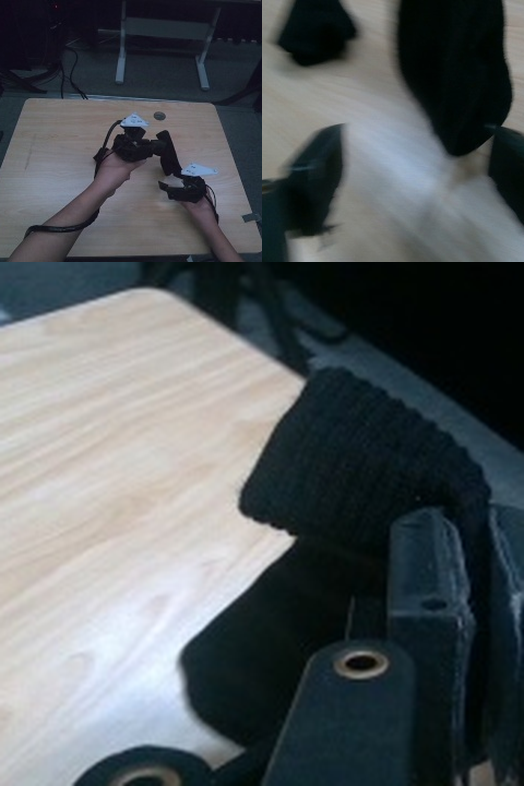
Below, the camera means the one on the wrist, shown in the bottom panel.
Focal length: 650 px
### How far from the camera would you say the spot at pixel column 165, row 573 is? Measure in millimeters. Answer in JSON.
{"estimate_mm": 383}

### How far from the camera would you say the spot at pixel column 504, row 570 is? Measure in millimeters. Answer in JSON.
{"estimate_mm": 83}

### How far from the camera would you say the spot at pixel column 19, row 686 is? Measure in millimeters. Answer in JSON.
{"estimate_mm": 328}

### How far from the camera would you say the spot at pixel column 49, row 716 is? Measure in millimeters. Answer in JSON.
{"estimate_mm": 319}

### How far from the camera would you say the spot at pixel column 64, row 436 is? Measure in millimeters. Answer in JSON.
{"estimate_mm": 451}

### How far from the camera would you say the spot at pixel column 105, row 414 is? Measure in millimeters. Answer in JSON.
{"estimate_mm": 472}

